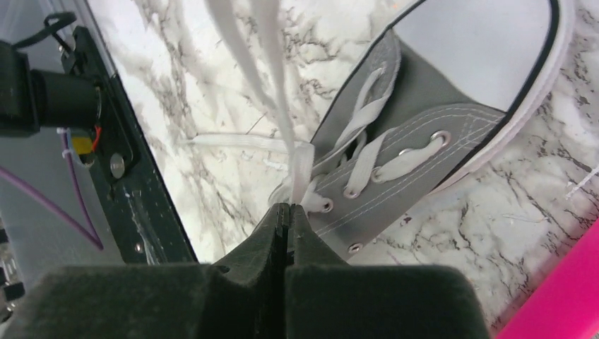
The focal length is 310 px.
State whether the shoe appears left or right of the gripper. right
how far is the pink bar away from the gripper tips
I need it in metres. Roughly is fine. around 0.14 m
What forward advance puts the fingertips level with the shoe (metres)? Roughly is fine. around 0.04 m
